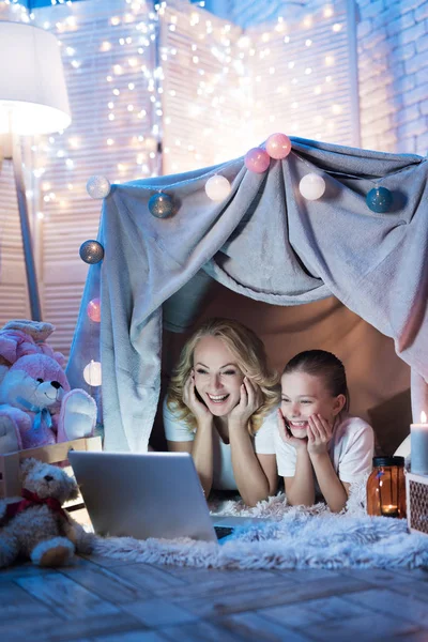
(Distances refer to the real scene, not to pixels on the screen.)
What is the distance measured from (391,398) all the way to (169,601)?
1.19 meters

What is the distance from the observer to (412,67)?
3717 millimetres

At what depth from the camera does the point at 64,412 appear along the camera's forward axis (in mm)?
1979

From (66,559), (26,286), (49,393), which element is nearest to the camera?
(66,559)

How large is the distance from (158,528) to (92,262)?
2.63ft

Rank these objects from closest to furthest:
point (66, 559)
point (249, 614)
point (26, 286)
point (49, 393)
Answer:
point (249, 614)
point (66, 559)
point (49, 393)
point (26, 286)

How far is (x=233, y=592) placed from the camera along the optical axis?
133 centimetres

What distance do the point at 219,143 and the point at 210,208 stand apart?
2.23 m

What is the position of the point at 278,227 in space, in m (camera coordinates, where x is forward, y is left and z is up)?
(1.89, -0.16, 0.24)

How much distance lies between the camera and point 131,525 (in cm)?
169

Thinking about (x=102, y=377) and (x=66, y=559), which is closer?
(x=66, y=559)

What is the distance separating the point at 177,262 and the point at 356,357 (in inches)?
26.9

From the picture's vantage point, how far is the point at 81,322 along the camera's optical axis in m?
2.21

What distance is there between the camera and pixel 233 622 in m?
1.19

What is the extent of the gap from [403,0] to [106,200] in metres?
2.43

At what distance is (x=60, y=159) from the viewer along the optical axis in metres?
3.77

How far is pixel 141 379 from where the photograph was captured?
210 cm

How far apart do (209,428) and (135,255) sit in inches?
20.8

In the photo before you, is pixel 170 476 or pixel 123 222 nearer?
pixel 170 476

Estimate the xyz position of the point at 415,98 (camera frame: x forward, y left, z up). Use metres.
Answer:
(3.70, -0.99, 1.09)

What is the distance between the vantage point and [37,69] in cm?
288

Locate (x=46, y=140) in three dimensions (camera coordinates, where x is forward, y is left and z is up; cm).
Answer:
(378, 84, 91)

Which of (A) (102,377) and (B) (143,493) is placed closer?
(B) (143,493)
